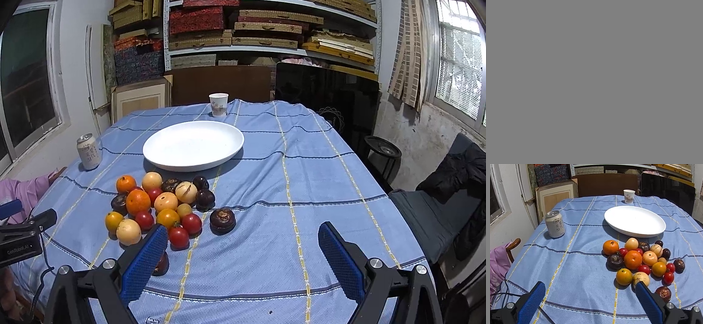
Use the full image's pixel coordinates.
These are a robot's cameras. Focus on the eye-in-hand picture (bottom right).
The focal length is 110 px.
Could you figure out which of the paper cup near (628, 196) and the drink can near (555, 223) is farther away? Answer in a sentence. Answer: Of the paper cup near (628, 196) and the drink can near (555, 223), the more remote from the camera is the paper cup.
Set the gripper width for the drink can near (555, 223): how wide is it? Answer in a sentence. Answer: Width-wise, the drink can near (555, 223) comes in at 6.1 cm.
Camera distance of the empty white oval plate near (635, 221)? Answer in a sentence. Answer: The distance between the lens and the empty white oval plate near (635, 221) is 42.7 cm.
